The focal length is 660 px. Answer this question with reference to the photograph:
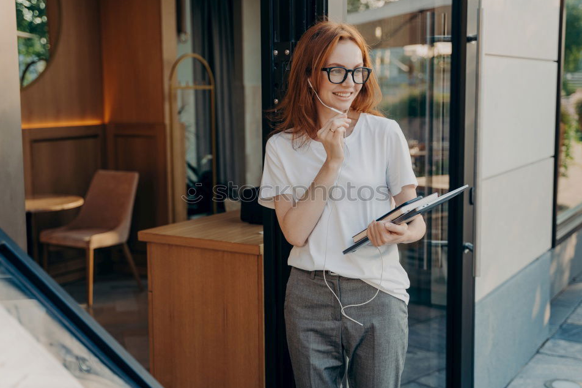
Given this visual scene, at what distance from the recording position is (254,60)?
6518 mm

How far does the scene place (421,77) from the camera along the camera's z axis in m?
2.61

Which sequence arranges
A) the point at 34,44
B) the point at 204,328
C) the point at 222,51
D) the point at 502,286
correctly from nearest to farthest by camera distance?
1. the point at 204,328
2. the point at 502,286
3. the point at 34,44
4. the point at 222,51

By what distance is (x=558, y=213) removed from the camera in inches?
212

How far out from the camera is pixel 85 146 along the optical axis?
18.6ft

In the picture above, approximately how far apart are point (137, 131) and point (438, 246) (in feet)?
11.8

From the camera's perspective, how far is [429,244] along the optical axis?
270cm

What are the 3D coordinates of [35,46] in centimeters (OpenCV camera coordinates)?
(-206, -119, 529)

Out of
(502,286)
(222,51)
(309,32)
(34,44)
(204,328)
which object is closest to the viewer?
(309,32)

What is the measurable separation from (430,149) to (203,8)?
13.1ft

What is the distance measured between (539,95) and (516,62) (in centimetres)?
59

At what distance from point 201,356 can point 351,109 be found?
128 cm

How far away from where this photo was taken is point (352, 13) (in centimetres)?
218

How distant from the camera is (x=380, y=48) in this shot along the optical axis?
7.73ft

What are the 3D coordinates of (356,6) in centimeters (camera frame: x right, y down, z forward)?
(22, -63, 222)

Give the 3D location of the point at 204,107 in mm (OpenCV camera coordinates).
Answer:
(-806, -806, 6123)

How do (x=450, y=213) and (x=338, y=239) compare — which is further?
(x=450, y=213)

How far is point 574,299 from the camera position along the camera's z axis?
528 cm

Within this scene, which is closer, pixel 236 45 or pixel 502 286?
pixel 502 286

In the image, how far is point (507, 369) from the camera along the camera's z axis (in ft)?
11.7

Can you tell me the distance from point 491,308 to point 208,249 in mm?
1504

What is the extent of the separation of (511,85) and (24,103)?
3.68 m

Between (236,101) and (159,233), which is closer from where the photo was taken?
(159,233)
